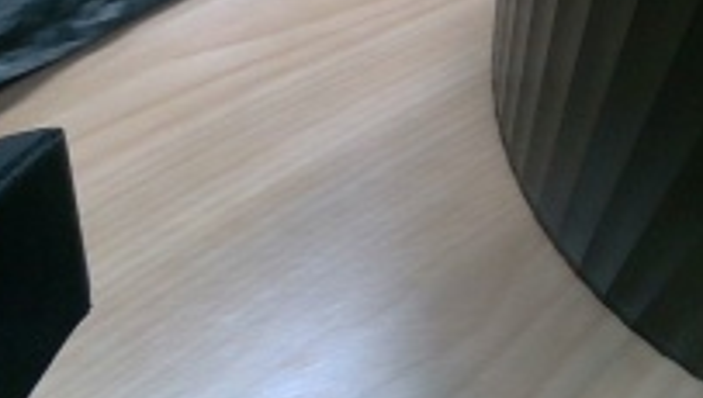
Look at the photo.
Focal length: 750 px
<question>Report the depth value at the spot at x=126, y=140.</question>
<answer>204 mm.</answer>
<question>Would the spot at x=465, y=164 be farther from the viewpoint than the spot at x=53, y=209?</question>
<answer>Yes.</answer>
<question>How far back from the lens is the spot at x=88, y=351?</question>
<answer>176 mm.</answer>
<question>Between the spot at x=663, y=32 and the spot at x=611, y=358, what's closest to the camera?</question>
<answer>The spot at x=663, y=32.</answer>
<question>What's the straight distance from the spot at x=53, y=209 over to the spot at x=611, y=358?</question>
<answer>131 mm.</answer>
<question>Between the spot at x=663, y=32 and the spot at x=88, y=351, what's the distance?</question>
<answer>140 mm.</answer>
<question>How far away does the spot at x=382, y=102 sit from the point where this was shot?</question>
<answer>207 mm.</answer>
